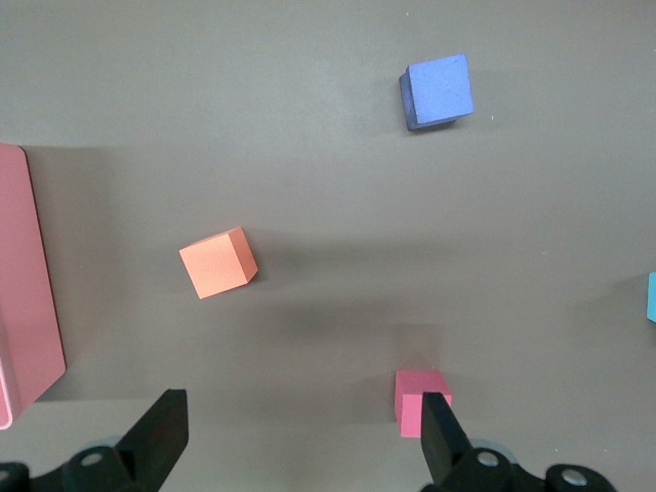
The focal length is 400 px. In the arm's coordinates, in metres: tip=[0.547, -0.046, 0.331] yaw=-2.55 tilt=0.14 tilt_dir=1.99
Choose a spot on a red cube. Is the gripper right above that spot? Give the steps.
Red cube: at (413, 393)
Spot straight below the gripper: (329, 238)
Offset right in the picture ~ 0.098 m
Offset up in the picture ~ -0.177 m
Picture right, in the arm's axes = (cos(yaw), sin(yaw)) = (cos(-2.55), sin(-2.55)) = (-0.830, -0.558)
Picture up, in the arm's axes = (-sin(yaw), cos(yaw)) = (0.558, -0.830)
Move = offset right * picture right + offset up * picture up = 0.098 * (-0.830, -0.558) + (-0.177) * (0.558, -0.830) = (-0.180, 0.092) m
Goal = tip + move = (0.547, -0.046) + (-0.180, 0.092) = (0.367, 0.046) m
Length of the move = sqrt((-0.180)**2 + 0.092**2) = 0.202 m
Lined up (within 0.02 m)? 0.202 >= 0.02, so no
